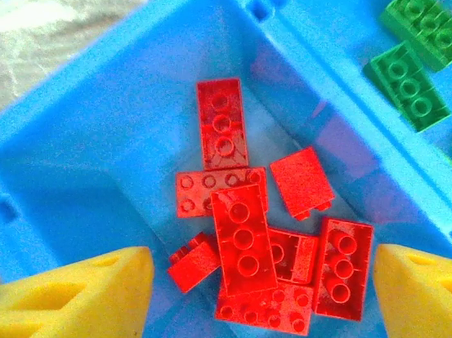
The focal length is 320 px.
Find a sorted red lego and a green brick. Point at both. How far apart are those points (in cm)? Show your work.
Sorted red lego: at (345, 248), depth ≈ 22.0 cm
Green brick: at (413, 16), depth ≈ 24.2 cm
Gap in the image plane ≈ 17.9 cm
Depth gap = 24.2 − 22.0 = 2.2 cm
Straight-line distance = √(gap in the image plane² + depth gap²) = √(17.9² + 2.2²) = 18.0 cm
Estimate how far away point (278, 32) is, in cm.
14.8
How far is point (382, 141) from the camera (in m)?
0.141
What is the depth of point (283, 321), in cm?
21.5
